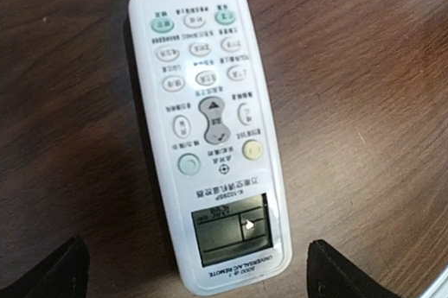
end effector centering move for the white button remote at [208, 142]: 0.004 metres right, 0.031 metres up
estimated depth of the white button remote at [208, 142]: 0.107 metres
